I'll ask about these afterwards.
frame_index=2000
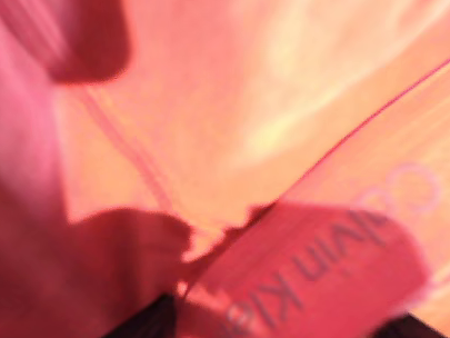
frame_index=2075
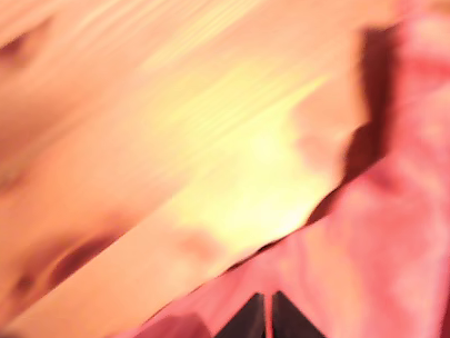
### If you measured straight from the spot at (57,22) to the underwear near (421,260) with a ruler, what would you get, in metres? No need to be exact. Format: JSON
{"value_m": 0.18}

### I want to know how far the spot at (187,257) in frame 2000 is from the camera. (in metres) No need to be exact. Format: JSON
{"value_m": 0.13}

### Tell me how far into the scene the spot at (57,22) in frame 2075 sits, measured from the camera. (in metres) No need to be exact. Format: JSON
{"value_m": 0.22}

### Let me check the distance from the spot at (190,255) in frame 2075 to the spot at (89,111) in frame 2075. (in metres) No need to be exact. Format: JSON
{"value_m": 0.07}

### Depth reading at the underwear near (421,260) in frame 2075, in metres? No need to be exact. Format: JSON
{"value_m": 0.20}

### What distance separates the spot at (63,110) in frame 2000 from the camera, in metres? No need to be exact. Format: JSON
{"value_m": 0.11}

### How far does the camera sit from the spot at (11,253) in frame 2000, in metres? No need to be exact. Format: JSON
{"value_m": 0.12}

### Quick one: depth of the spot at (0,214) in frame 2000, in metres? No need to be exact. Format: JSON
{"value_m": 0.11}

